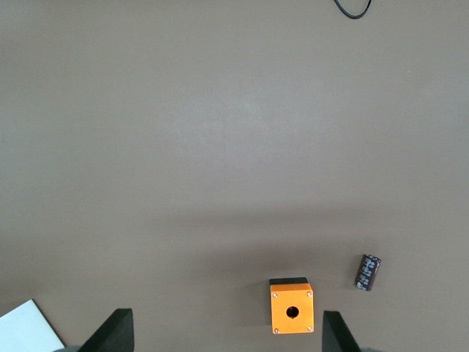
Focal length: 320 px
Question: Could you tell me the width of the orange box?
Answer: The estimated width of the orange box is 7.1 cm.

Question: What depth would a depth sensor at the camera report for the orange box?
Answer: The orange box has a depth from the camera of 55.8 cm.

